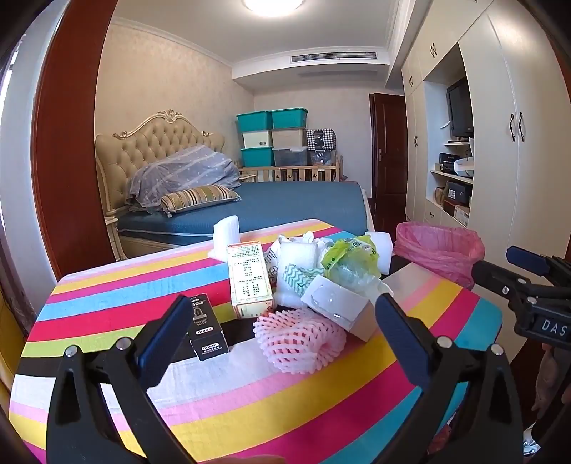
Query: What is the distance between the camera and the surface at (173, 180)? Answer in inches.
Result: 65.3 inches
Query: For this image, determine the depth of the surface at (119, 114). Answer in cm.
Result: 141.7 centimetres
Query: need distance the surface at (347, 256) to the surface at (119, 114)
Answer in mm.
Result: 2354 millimetres
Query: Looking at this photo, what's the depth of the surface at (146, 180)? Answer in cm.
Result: 146.8 centimetres
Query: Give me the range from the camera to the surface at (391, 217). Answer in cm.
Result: 320.8 centimetres
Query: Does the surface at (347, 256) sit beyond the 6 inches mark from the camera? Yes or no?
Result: Yes
